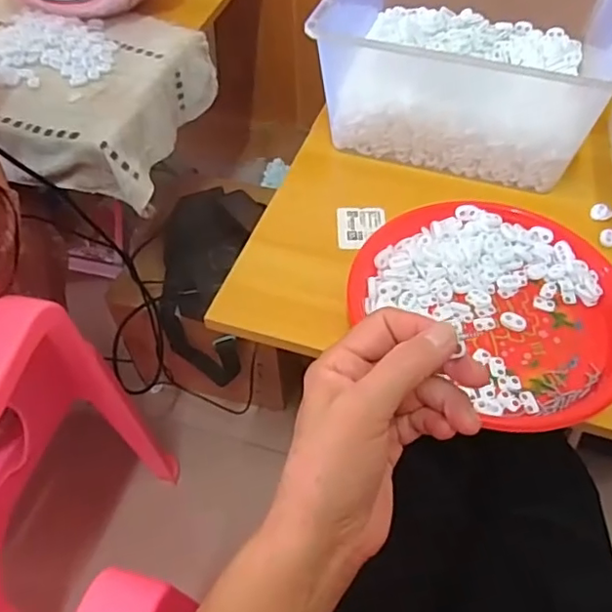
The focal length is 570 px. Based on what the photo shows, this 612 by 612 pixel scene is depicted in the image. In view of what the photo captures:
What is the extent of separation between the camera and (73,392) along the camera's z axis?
684 millimetres

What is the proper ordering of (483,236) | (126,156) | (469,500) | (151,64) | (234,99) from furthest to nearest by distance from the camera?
(234,99), (151,64), (126,156), (483,236), (469,500)

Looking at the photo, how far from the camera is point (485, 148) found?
58.2 cm

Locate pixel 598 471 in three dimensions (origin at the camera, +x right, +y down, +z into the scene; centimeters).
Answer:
(44.4, 25.1, 84.5)

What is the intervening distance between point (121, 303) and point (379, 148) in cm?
43.6

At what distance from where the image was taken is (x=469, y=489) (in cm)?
45.7

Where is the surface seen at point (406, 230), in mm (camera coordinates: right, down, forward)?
(98, -73, 547)

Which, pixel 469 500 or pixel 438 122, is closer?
pixel 469 500

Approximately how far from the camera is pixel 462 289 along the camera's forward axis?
0.51 m

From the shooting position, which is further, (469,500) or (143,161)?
(143,161)

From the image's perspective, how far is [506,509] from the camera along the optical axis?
0.45 metres

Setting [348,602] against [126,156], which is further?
[126,156]

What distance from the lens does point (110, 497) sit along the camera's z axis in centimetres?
98.7

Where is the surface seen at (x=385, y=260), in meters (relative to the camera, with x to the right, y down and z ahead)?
(0.073, -0.042, 0.519)

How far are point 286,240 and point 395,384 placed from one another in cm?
31.8

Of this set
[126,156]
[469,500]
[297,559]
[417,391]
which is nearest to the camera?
[297,559]

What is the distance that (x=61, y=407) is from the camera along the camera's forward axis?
2.188 feet

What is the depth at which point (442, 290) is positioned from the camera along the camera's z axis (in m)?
0.51

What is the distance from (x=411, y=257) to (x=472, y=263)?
0.187 ft

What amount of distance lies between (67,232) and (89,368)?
24.06 inches

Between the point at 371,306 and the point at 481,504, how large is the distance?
0.18 metres

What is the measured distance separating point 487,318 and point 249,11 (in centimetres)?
87.4

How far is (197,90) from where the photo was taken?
80.8cm
